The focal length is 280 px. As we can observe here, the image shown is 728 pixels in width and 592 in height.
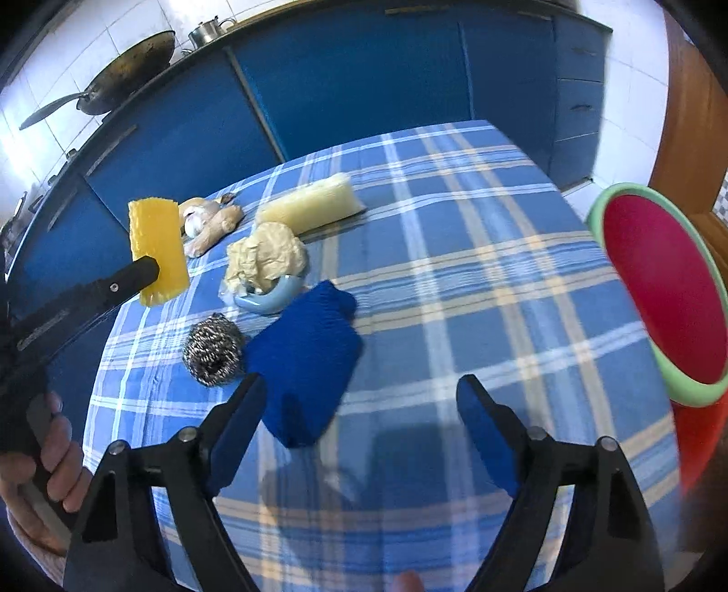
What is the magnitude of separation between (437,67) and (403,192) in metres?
0.467

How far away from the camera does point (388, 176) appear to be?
261 mm

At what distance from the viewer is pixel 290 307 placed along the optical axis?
15.9 centimetres

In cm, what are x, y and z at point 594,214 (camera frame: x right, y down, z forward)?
(21.7, -8.1, 18.4)

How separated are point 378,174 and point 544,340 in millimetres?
222

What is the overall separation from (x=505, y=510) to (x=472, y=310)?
0.382ft

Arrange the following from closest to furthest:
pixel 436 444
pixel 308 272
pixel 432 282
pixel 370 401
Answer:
1. pixel 436 444
2. pixel 370 401
3. pixel 432 282
4. pixel 308 272

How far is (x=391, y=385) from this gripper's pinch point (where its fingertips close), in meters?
0.026

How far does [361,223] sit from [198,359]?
0.164 m

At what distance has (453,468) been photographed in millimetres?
114

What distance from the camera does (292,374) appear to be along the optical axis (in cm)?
13.9

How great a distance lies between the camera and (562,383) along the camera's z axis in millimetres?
119

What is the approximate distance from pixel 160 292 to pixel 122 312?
240mm

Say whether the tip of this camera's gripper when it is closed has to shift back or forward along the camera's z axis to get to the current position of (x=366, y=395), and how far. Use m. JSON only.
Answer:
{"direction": "forward", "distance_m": 0.019}

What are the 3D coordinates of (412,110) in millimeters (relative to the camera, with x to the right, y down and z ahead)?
(110, -417, 502)

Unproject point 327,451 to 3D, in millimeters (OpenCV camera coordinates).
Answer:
(-19, 81, 135)

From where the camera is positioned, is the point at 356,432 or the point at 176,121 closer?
the point at 356,432

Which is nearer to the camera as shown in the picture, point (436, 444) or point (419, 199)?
point (436, 444)

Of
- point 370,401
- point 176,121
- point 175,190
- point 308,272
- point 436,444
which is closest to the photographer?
point 436,444

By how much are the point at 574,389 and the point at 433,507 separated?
0.317 ft

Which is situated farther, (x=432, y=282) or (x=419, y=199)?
(x=419, y=199)

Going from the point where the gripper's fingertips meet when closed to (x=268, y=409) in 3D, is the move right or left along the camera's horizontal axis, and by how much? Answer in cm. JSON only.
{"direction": "left", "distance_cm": 5.1}

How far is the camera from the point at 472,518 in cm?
9.6

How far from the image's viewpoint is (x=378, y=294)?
7.27 inches

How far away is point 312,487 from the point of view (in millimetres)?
125

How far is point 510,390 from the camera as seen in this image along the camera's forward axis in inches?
5.01

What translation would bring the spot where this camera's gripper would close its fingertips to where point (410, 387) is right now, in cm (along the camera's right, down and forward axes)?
(2.5, 1.0, 1.5)
